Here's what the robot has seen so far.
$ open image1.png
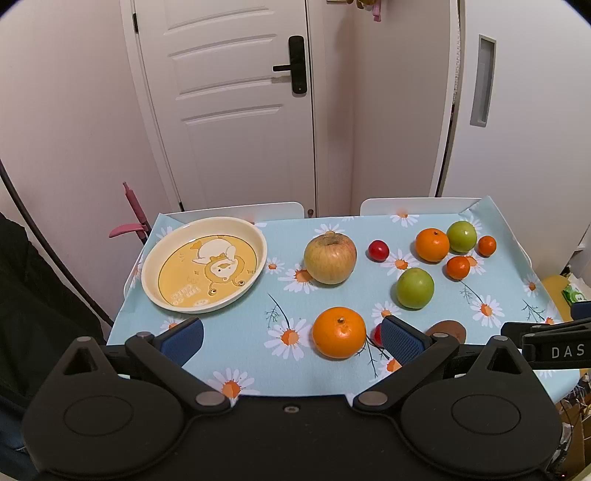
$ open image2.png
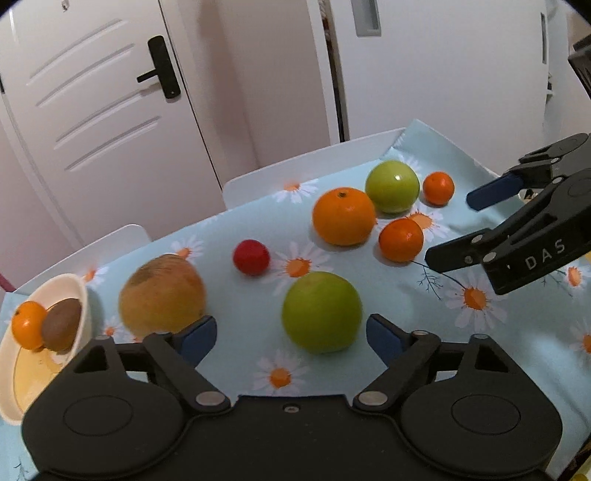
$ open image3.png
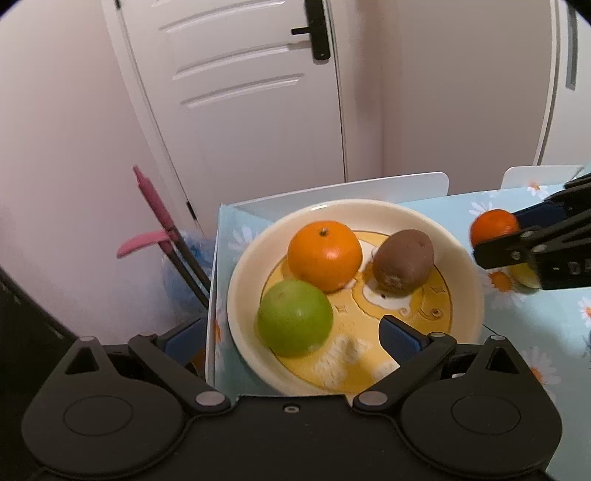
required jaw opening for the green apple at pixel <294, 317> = 54 mm
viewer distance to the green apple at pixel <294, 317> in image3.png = 176 mm
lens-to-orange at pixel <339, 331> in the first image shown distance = 289 mm
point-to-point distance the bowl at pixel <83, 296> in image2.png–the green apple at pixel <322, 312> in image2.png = 242 mm
